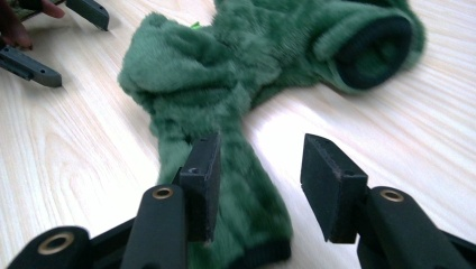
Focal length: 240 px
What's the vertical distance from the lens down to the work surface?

14.9 cm.

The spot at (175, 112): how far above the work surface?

2.4 cm.

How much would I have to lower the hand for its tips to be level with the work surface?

4.9 cm.

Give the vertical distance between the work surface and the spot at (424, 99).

0.0 cm.

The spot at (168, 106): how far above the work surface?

2.6 cm.

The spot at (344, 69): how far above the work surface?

2.5 cm.

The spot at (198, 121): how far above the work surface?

2.0 cm.

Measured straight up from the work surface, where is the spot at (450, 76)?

0.0 cm.

